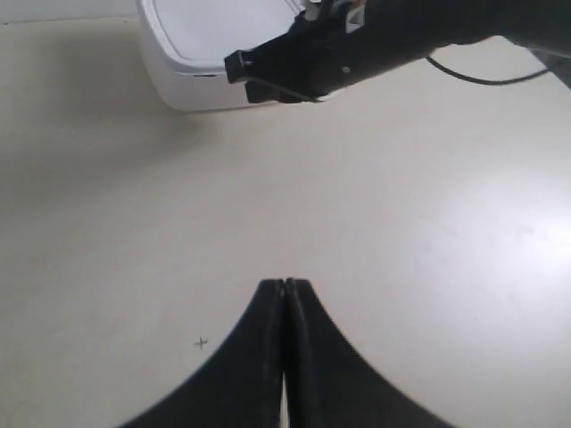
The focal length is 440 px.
Tell me the distance between the camera and the container at (193, 53). 0.409 m
Depth to point (310, 220), please. 0.417 m
I'd like to know how much farther point (393, 156) is than point (64, 381) from where the camera is. 0.226 m
Which has the lower depth value, point (244, 261) or point (411, 146)? point (244, 261)
